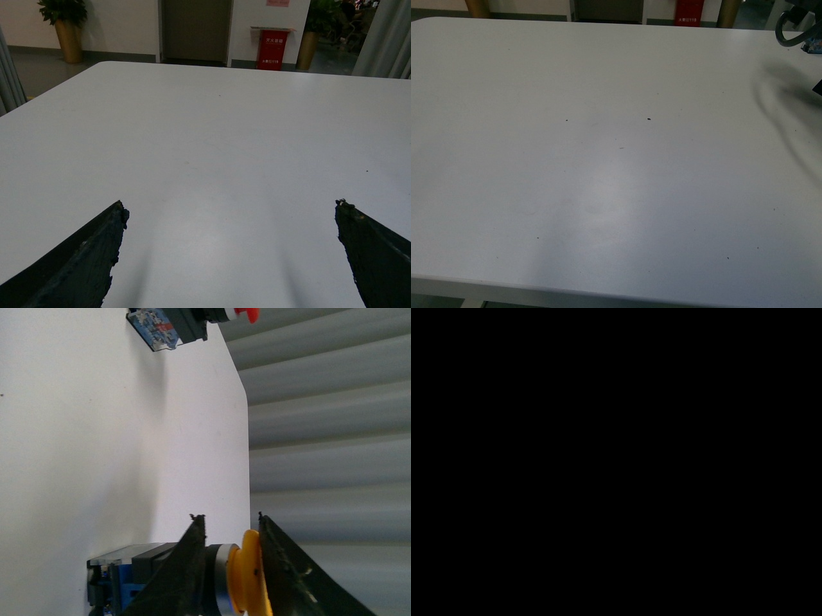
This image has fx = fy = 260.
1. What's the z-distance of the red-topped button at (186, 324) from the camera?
Approximately 15.6 cm
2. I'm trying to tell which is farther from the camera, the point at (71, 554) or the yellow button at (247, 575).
The point at (71, 554)
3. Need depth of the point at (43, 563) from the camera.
Approximately 10.0 cm
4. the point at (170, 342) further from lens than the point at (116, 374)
Yes
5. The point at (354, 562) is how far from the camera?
Approximately 60.3 cm
